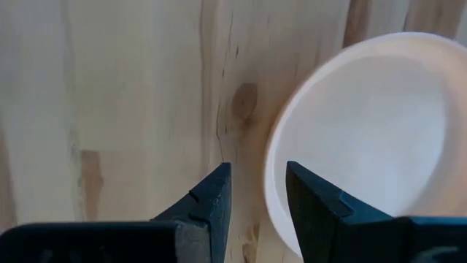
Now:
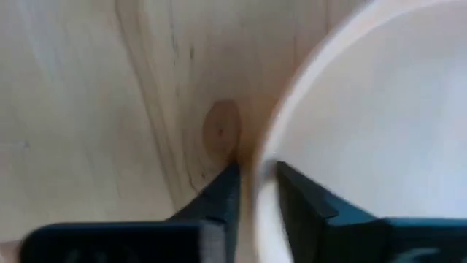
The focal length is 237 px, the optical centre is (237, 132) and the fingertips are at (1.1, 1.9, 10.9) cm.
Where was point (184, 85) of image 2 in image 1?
[228, 69]
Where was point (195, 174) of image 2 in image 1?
[220, 128]
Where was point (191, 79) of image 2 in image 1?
[233, 66]
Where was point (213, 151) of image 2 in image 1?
[236, 114]
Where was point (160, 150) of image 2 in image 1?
[204, 105]
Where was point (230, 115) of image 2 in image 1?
[251, 94]
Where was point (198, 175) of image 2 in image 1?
[222, 129]
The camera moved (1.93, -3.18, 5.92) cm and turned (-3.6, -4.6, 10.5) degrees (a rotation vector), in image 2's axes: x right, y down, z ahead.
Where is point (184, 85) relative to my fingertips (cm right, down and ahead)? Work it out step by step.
Match in image 1: (228, 69)
Lens distortion: small
With the camera's turn undone = (228, 69) rotated by (3.6, 4.6, -10.5) degrees = (234, 54)
Parallax in x = 234 - 184 = 50 px
Pixels from centre = 234 - 237 = -3 px
Depth = (focal length * move right - pixels from centre * move ahead) / parallax = (237 * 1.93 - (-3) * 5.92) / 50 = (457.41 - (-17.76)) / 50 = 475.17 / 50 = 9.5 cm
Right of the camera = (x - centre x) * depth / focal length = (184 - 237) * 9.5 / 237 = -2.1 cm
Down from the camera = (y - centre y) * depth / focal length = (85 - 132) * 9.5 / 237 = -1.9 cm
From the fingertips = (right, down, depth) - fingertips = (-2.1, -1.9, 9.5) - (1.1, 1.9, 10.9) = (-3.2, -3.8, -1.4) cm
Would closing now pinch that exact spot? no
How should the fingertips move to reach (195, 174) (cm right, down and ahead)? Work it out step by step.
Match in image 1: (220, 128)
Lens distortion: small
With the camera's turn undone = (220, 128) rotated by (3.6, 4.6, -10.5) degrees = (237, 115)
Parallax in y = 115 - 174 = -59 px
Pixels from centre = 115 - 132 = -17 px
Depth = (focal length * move down - pixels from centre * move ahead) / parallax = (237 * (-3.18) - (-17) * 5.92) / (-59) = (-753.66 - (-100.64)) / (-59) = -653.02 / (-59) = 11.1 cm
Right of the camera = (x - centre x) * depth / focal length = (195 - 237) * 11.1 / 237 = -2.0 cm
Down from the camera = (y - centre y) * depth / focal length = (174 - 132) * 11.1 / 237 = 2.0 cm
From the fingertips = (right, down, depth) - fingertips = (-2.0, 2.0, 11.1) - (1.1, 1.9, 10.9) = (-3.1, 0.1, 0.2) cm
Would closing now pinch that exact spot? maybe
